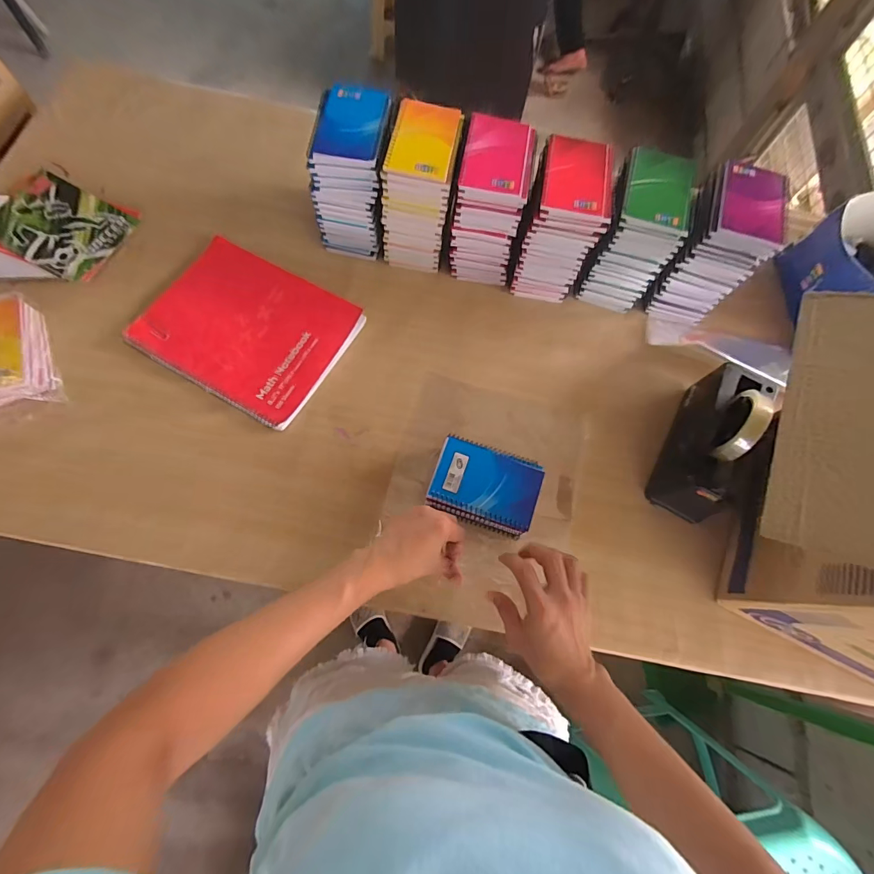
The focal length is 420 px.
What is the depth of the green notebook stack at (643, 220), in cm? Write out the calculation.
Edge pixels: (671, 154), (613, 310)
True size ≈ 24.6 cm
Size in the image = √((671 − 613)² + (310 − 154)²) = 166 px
Depth = focal length × true size / size in the image = 420 × 24.6 / 166 = 62.2 cm
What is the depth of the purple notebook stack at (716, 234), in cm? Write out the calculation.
Edge pixels: (766, 169), (689, 327)
True size ≈ 26.6 cm
Size in the image = √((766 − 689)² + (327 − 169)²) = 176 px
Depth = focal length × true size / size in the image = 420 × 26.6 / 176 = 63.5 cm
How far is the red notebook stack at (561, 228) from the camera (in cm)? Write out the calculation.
Edge pixels: (587, 140), (547, 301)
True size ≈ 24.6 cm
Size in the image = √((587 − 547)² + (301 − 140)²) = 166 px
Depth = focal length × true size / size in the image = 420 × 24.6 / 166 = 62.2 cm
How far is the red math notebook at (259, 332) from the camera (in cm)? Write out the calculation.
Edge pixels: (169, 285), (326, 376)
True size ≈ 26.3 cm
Size in the image = √((326 − 169)² + (376 − 285)²) = 181 px
Depth = focal length × true size / size in the image = 420 × 26.3 / 181 = 61.0 cm
